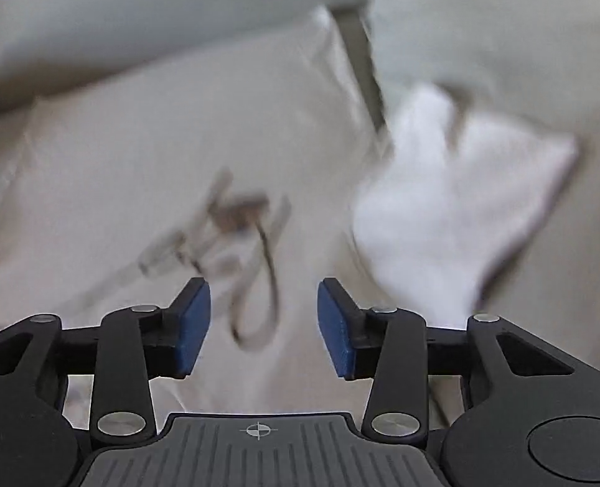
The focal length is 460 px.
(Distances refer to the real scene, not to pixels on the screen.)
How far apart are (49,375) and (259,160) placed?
1.175ft

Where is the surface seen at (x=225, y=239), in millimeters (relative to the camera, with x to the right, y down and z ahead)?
(-58, -3, 356)

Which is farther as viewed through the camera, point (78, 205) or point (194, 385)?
point (78, 205)

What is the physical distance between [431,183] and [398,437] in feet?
0.92

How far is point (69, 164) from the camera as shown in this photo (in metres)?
0.50

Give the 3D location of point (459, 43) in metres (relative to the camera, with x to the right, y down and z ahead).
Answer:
(0.147, -0.175, 0.374)

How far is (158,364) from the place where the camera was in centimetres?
9.2

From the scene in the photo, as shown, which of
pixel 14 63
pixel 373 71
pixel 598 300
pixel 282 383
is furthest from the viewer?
pixel 14 63

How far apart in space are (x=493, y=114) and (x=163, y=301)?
0.28 m

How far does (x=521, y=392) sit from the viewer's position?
6.8cm

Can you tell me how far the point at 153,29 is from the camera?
60.8 cm

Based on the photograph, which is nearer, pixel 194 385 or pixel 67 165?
pixel 194 385

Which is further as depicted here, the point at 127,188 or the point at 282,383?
the point at 127,188

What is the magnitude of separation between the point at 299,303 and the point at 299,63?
0.33 meters

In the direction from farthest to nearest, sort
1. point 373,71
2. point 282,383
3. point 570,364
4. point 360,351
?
1. point 373,71
2. point 282,383
3. point 360,351
4. point 570,364

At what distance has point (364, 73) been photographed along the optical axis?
49.0 centimetres

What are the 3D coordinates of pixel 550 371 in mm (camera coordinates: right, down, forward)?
(47, 25, 77)

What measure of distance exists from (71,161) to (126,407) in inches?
20.21

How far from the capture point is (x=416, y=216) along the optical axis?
0.31 meters

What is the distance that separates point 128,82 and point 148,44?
0.08m

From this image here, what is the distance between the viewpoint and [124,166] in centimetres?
46.4

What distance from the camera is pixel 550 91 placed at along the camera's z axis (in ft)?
0.95

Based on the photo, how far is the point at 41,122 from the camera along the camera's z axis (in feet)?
1.94
